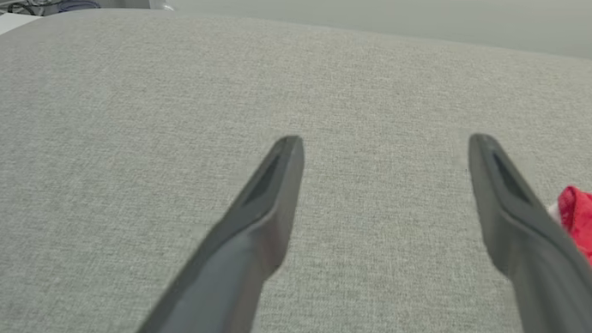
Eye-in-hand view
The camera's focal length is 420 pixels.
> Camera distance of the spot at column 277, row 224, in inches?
Approx. 3.4in.
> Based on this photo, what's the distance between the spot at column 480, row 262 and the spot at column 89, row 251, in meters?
Approx. 0.200m.
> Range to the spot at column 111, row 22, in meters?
Approx. 0.441m.
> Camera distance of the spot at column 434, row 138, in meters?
Approx. 0.287m.
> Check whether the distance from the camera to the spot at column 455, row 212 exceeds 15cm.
Yes.
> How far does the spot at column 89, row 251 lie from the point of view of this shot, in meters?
Approx. 0.232m.
